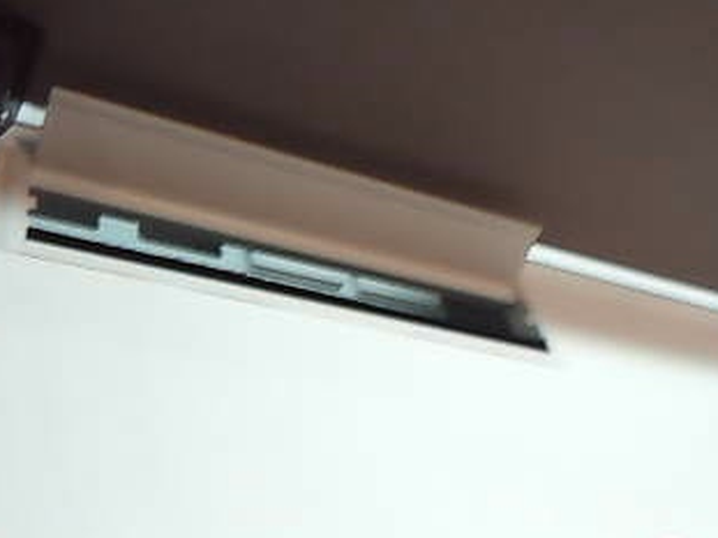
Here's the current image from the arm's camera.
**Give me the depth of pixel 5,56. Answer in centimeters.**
65.1 centimeters from the camera.

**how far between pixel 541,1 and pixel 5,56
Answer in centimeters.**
They're about 35.5 centimeters apart.

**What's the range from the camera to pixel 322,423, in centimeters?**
About 61.5 centimeters.

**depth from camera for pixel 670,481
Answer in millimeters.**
Looks like 707 millimeters.

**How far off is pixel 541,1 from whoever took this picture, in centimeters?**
Maybe 75.5 centimeters.

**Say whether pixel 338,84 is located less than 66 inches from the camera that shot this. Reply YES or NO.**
YES

